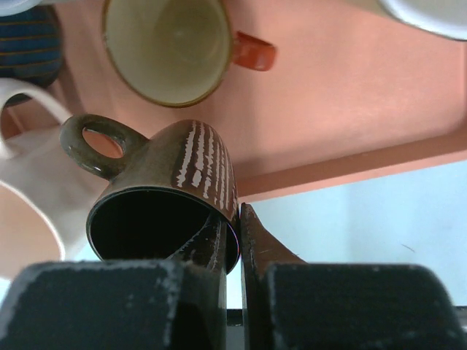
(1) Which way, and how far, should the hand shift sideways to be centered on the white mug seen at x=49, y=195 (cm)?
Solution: Approximately 10.3 centimetres to the left.
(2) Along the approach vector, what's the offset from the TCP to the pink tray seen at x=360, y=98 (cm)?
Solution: Approximately 7.9 centimetres.
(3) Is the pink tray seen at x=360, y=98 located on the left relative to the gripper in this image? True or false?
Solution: False.
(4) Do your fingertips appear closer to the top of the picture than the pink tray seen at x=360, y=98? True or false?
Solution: False.
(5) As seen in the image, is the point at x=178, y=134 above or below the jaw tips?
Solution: In the image, the point at x=178, y=134 is above the jaw tips.
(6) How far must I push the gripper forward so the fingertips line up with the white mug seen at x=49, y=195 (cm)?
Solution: 1.0 centimetres ahead.
